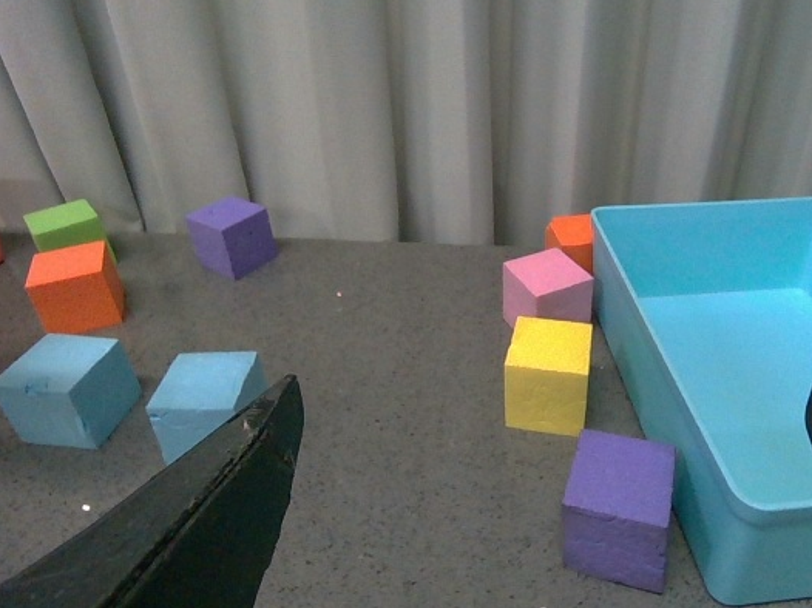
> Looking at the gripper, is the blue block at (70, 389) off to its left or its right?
Left
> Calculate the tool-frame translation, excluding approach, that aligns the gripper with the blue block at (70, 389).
0.299 m to the left / 0.221 m down
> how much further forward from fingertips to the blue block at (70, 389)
About 0.239 m
